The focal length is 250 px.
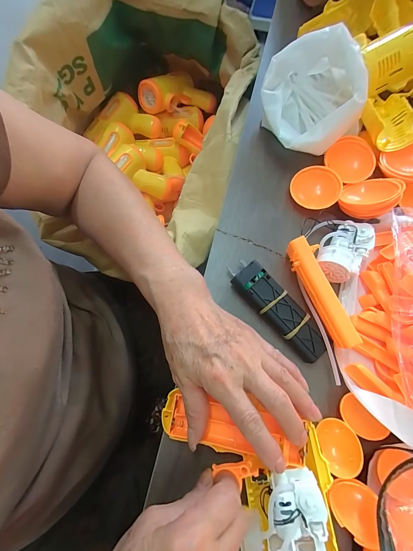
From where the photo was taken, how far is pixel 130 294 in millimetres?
400

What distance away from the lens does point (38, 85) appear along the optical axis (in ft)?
1.17

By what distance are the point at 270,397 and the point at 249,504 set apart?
0.10 meters

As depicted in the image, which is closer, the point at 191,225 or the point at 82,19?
the point at 191,225

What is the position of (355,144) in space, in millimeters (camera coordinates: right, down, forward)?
(176, -155, 302)

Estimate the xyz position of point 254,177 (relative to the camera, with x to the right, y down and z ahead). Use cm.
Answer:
(5.9, -12.0, 31.3)

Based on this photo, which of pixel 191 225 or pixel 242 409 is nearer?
pixel 242 409

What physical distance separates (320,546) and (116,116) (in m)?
0.67

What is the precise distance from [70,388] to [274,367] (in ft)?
0.63

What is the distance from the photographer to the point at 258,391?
7.31 inches

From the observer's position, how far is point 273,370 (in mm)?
200

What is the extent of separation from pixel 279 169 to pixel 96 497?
471mm

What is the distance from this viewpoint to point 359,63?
0.26 metres

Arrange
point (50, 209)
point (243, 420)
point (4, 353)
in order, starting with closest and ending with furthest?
point (4, 353) → point (243, 420) → point (50, 209)

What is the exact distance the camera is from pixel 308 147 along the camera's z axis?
29.0cm

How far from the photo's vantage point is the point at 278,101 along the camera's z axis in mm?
290

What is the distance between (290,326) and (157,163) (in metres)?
0.44

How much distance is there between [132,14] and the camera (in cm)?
42.4

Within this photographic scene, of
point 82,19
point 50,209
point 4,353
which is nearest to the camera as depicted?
point 4,353

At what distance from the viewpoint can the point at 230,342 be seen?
0.652 ft

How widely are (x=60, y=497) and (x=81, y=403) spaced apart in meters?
0.09

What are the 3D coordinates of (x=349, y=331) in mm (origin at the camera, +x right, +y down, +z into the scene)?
(126, 50, 225)

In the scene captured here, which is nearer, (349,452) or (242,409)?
(242,409)
